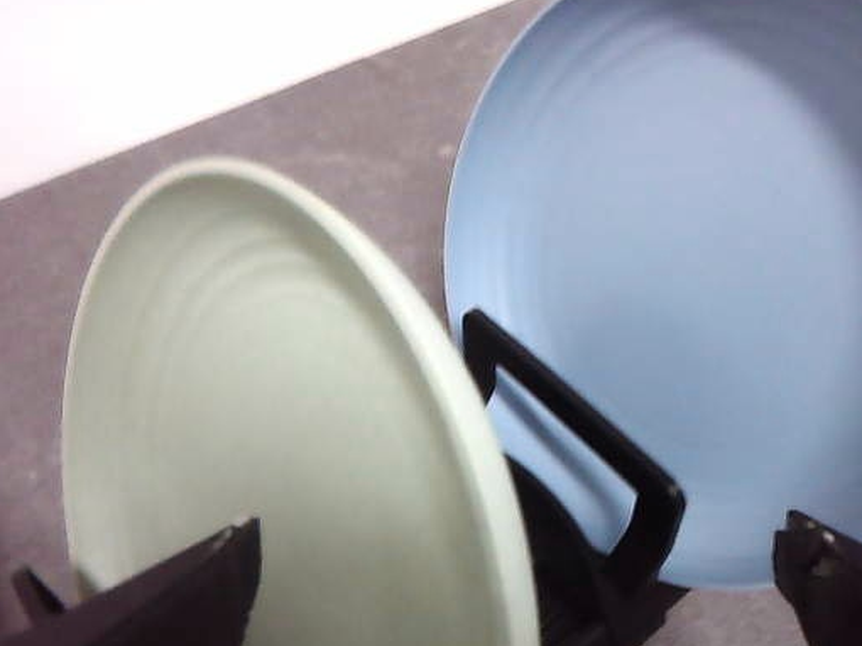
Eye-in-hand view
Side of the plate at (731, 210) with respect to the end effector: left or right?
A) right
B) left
A
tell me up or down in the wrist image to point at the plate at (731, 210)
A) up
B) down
A
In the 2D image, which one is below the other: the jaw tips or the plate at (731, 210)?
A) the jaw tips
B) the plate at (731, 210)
A
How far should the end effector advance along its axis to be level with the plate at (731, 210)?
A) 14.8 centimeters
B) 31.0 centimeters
A
